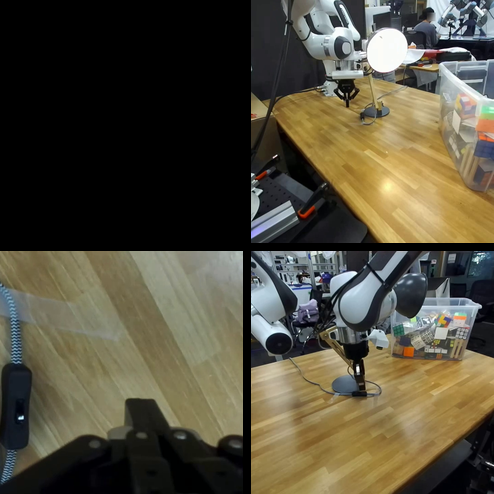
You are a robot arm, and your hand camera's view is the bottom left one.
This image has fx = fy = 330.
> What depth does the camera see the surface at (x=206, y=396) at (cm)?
26.3 cm
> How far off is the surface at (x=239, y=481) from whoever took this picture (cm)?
9.7 cm
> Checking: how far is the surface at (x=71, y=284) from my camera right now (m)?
0.224 m
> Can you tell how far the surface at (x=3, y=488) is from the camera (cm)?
9.2 cm
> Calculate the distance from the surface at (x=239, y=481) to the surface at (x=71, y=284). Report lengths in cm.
17.0 cm
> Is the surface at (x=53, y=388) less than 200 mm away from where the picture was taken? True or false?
false
